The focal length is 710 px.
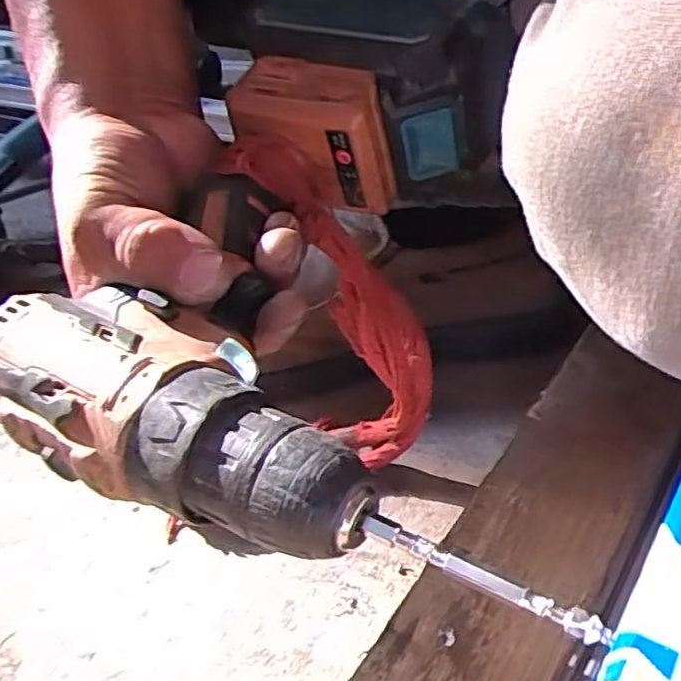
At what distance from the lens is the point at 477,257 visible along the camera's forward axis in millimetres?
397

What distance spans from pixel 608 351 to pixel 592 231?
0.664ft

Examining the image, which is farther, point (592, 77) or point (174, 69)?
point (174, 69)

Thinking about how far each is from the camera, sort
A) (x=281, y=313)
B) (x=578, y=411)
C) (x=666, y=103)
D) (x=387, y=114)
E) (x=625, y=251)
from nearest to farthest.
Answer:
1. (x=666, y=103)
2. (x=625, y=251)
3. (x=281, y=313)
4. (x=387, y=114)
5. (x=578, y=411)

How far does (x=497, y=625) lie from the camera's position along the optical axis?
0.23m

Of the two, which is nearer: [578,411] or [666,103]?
[666,103]

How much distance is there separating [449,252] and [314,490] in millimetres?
231

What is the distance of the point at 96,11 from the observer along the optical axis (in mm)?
299

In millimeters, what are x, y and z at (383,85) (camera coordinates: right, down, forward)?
(18, -104, 287)

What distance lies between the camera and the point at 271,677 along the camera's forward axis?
0.887 feet

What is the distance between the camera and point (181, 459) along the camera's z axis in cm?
21.1

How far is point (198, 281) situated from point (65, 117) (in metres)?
0.09

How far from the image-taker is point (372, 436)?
356 mm

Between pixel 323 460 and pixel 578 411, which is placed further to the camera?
pixel 578 411

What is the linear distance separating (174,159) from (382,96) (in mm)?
87

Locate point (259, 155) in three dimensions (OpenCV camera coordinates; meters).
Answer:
(-0.033, -0.076, 0.292)

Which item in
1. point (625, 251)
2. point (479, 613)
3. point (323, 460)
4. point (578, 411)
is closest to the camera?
point (625, 251)

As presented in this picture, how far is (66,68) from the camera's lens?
285mm

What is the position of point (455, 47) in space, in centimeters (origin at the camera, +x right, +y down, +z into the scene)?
(4.7, -12.0, 28.6)

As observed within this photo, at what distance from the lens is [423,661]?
0.717 feet

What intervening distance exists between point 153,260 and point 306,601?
153mm

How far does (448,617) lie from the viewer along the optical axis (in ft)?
0.76

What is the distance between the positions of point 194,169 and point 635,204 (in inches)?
7.65
